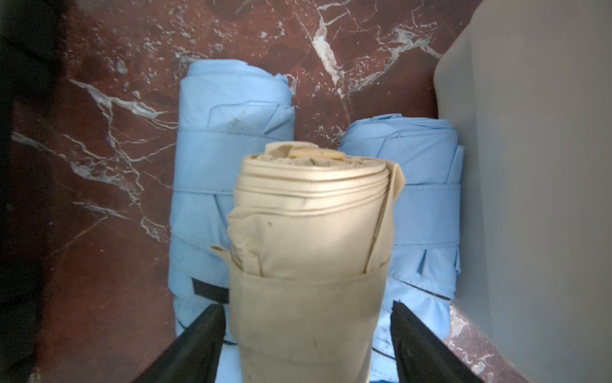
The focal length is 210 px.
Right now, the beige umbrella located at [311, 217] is 51 mm from the gripper tips.
